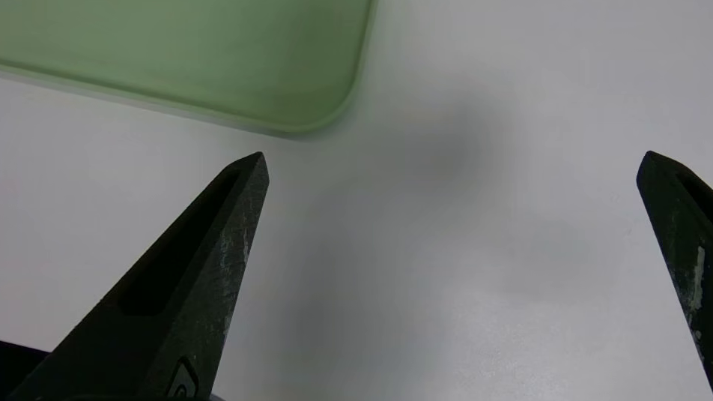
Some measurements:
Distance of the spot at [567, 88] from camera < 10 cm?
No.

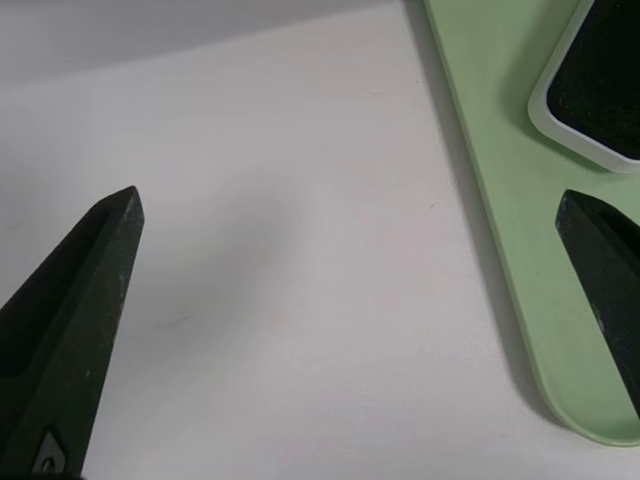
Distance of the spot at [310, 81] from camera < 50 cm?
Yes.

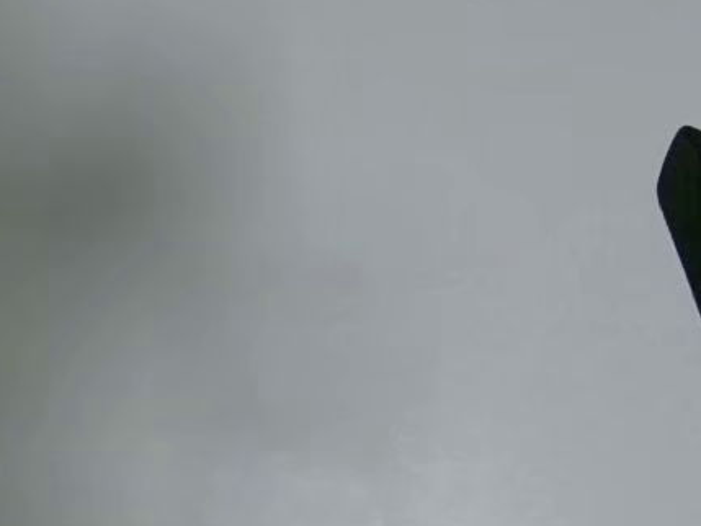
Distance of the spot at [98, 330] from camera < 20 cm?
No.

